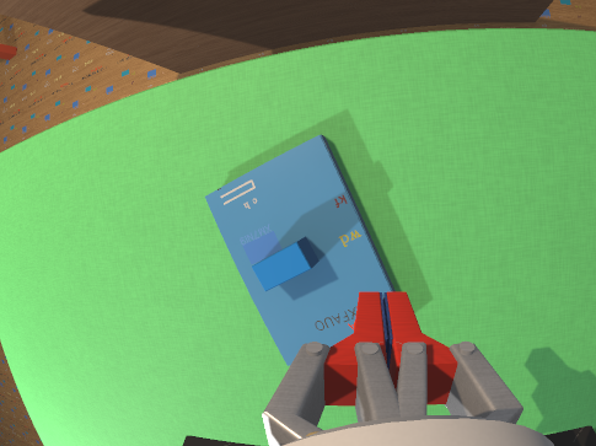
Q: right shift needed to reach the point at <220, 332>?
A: no
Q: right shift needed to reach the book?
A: no
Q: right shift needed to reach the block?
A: no
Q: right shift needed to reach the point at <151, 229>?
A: no
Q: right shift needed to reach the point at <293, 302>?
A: no
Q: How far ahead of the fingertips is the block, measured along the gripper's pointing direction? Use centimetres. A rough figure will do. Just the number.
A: 13
